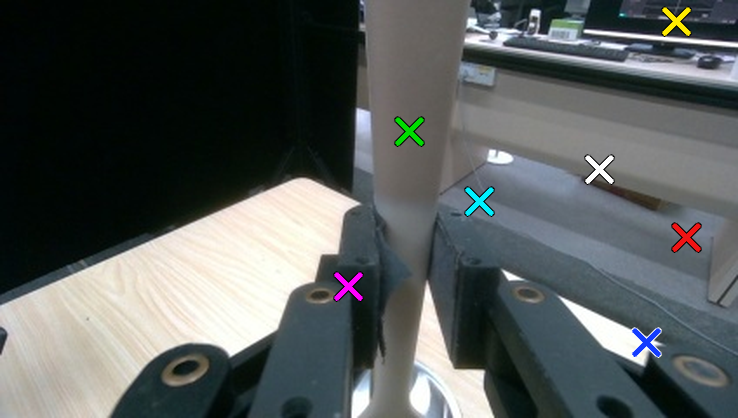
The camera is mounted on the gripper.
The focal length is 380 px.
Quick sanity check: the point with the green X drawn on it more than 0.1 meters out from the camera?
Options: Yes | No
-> No
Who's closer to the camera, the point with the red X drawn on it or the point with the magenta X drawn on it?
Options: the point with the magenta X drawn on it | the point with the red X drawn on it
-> the point with the magenta X drawn on it
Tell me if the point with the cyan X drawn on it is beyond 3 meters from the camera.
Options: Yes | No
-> No
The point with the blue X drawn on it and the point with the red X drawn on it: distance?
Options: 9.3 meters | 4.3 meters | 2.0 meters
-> 2.0 meters
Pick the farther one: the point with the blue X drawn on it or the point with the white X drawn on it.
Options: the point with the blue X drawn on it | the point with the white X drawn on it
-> the point with the white X drawn on it
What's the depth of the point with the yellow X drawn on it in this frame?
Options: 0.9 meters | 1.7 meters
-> 1.7 meters
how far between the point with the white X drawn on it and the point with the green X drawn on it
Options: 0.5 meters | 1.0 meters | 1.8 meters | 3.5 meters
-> 1.8 meters
